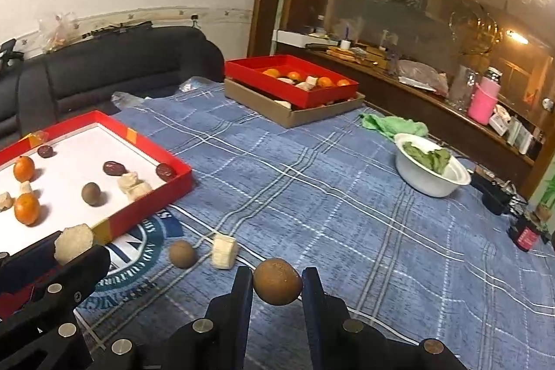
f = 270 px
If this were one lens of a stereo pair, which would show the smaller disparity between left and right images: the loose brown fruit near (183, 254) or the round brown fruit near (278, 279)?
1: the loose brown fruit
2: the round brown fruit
1
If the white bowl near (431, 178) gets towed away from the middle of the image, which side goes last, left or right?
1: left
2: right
1
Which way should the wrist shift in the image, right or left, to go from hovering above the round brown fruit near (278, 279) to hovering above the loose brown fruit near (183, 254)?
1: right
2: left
2
